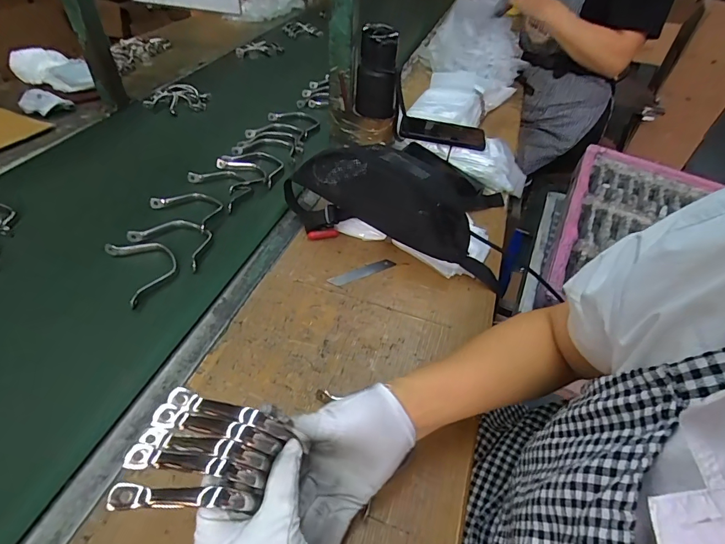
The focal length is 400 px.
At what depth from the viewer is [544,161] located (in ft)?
3.671

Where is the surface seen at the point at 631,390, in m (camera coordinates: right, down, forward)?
(0.165, 0.073, 0.247)

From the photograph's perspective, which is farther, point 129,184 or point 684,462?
point 129,184

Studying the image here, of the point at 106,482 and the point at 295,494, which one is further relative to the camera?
the point at 106,482

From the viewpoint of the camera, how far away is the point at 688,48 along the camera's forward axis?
1.514 metres

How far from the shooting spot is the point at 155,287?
52.7 centimetres

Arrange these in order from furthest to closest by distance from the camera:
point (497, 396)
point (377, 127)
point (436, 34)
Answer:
point (436, 34) → point (377, 127) → point (497, 396)

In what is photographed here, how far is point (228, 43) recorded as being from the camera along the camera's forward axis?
4.320 feet

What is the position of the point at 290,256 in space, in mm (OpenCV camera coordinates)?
(-107, -23, 593)

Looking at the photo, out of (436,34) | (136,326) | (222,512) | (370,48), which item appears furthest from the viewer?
(436,34)

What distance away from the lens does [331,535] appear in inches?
12.78

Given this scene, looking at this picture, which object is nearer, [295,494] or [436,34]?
[295,494]

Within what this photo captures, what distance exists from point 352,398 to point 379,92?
55.0cm

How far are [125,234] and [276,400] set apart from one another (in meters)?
0.362

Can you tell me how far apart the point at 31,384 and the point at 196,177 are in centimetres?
40.3

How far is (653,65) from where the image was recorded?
65.67 inches

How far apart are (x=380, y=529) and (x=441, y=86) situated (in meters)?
0.873

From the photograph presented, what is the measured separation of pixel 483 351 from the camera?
1.317 feet

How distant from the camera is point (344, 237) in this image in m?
0.631

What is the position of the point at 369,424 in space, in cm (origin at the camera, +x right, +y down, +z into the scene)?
(0.6, 12.9, 34.0)

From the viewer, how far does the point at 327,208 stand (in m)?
0.615

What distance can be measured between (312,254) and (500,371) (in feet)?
1.066

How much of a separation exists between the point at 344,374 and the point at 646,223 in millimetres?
764
